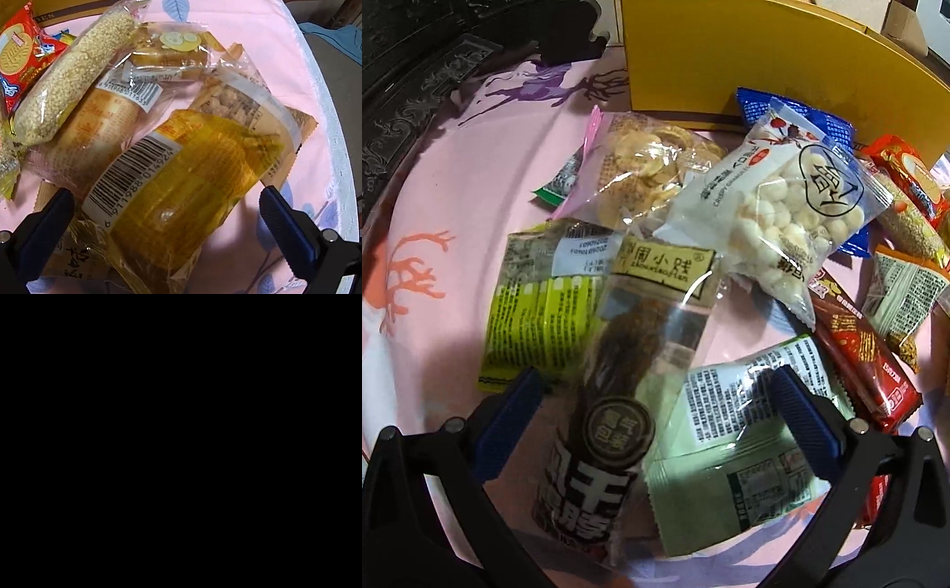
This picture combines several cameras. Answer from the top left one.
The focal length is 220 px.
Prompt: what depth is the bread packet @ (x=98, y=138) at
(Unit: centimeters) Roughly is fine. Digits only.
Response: 11

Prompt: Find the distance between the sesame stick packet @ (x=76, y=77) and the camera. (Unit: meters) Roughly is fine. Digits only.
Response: 0.10

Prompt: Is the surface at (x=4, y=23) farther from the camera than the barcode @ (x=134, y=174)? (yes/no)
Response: Yes

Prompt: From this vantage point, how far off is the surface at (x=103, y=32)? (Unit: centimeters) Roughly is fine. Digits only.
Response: 11

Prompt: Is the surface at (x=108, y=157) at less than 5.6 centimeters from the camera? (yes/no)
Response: No

